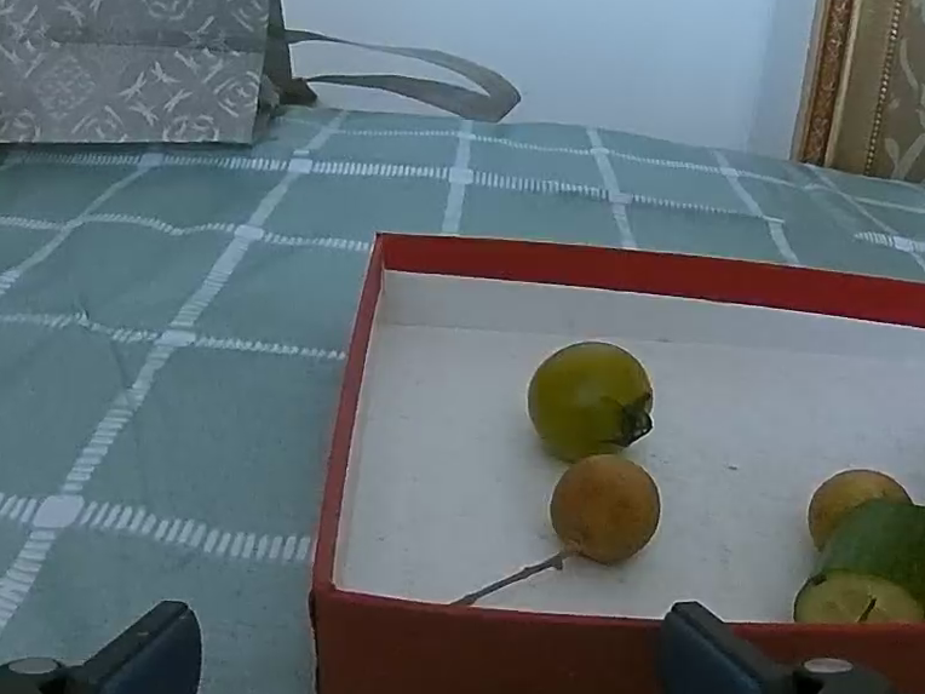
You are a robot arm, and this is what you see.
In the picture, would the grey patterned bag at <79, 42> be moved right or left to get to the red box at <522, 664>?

Right.

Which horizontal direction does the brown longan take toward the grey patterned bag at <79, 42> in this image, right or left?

Left.

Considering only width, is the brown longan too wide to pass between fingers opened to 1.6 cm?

Yes.

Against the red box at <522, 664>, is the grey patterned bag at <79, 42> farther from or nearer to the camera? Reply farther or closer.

Farther.

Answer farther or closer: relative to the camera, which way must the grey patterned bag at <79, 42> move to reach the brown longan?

Closer.

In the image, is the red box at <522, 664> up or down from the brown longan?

Down.

